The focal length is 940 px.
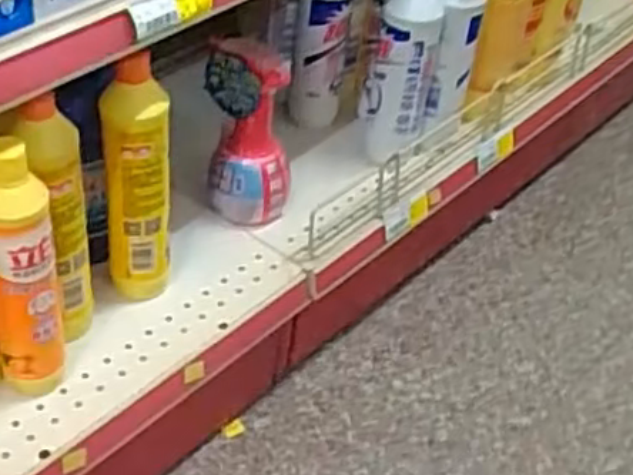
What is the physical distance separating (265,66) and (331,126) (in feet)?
0.907

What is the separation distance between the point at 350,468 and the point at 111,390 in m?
0.317

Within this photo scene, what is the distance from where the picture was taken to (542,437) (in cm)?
108.4

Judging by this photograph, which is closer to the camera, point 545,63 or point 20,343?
point 20,343

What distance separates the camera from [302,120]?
45.00 inches

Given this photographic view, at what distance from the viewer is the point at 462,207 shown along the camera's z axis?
117.1 centimetres

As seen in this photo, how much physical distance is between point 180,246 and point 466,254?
49.3 centimetres

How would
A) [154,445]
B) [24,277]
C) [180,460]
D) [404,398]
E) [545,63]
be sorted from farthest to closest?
[545,63], [404,398], [180,460], [154,445], [24,277]

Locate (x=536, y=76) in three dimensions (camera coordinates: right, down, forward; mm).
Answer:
(279, -206, 1252)

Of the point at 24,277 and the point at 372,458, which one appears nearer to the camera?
the point at 24,277

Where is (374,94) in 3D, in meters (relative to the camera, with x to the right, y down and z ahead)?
(0.064, -0.162, 1.092)

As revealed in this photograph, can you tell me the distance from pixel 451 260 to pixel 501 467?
1.106 ft

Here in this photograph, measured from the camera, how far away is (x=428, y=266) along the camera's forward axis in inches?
49.89

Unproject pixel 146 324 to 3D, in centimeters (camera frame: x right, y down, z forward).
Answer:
(-15.6, 8.0, 85.4)

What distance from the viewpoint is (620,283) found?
4.371 feet

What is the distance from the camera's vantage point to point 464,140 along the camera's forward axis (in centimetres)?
116.4

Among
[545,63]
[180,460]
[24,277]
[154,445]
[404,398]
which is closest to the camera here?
[24,277]

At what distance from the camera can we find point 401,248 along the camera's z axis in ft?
3.549

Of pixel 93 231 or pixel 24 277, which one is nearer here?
pixel 24 277

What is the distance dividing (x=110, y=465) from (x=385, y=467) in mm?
329

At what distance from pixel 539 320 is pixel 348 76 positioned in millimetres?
394

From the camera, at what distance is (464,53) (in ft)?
3.529

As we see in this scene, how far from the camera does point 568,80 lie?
132.3cm
